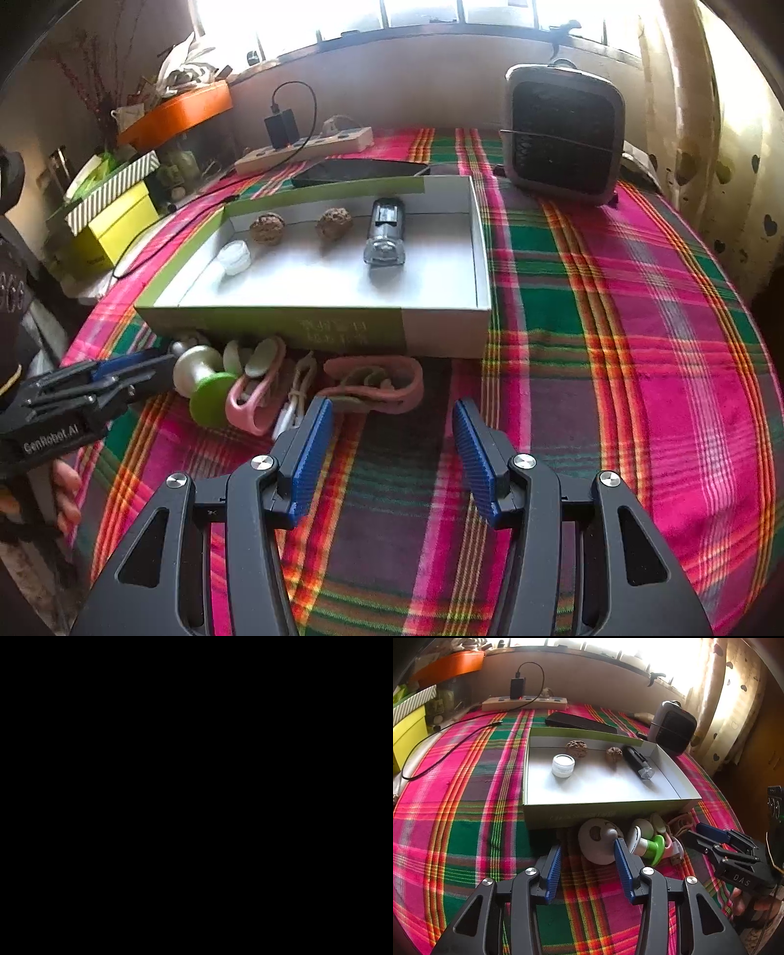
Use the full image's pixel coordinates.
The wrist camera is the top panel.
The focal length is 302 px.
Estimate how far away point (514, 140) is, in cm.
21.9
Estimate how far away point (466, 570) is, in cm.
8.5
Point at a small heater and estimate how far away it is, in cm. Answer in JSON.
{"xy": [563, 132], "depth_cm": 18.6}
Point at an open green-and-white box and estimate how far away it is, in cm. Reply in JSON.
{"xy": [441, 333], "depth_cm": 13.1}
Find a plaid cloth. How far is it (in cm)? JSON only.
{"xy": [637, 319], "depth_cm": 14.3}
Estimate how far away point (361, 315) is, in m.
0.130
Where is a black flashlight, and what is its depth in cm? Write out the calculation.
Location: (386, 230)
Endpoints: (368, 232), (403, 232)
Span in pixels = 403 - 368 = 35 px
True span ≈ 2.3 cm
Depth = focal length · true span / span in pixels = 302 · 2.3 / 35 = 19.8 cm
